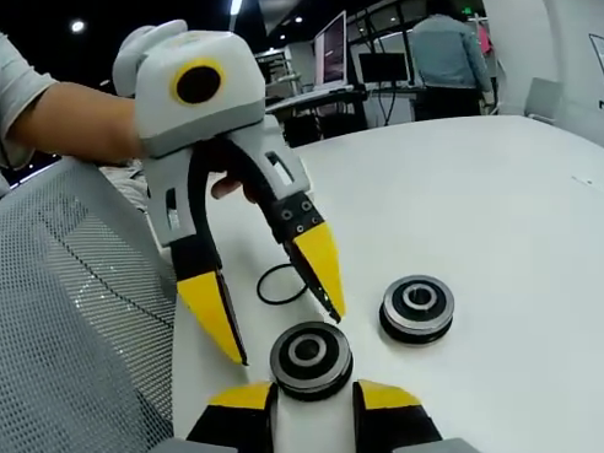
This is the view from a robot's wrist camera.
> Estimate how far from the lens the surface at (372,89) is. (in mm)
~2203 millimetres
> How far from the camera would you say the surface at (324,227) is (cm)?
~13.5 centimetres
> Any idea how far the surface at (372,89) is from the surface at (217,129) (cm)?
~252.9 centimetres
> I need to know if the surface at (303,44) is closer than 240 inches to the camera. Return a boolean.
true
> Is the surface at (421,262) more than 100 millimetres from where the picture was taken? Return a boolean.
true
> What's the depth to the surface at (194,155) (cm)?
~14.9 centimetres
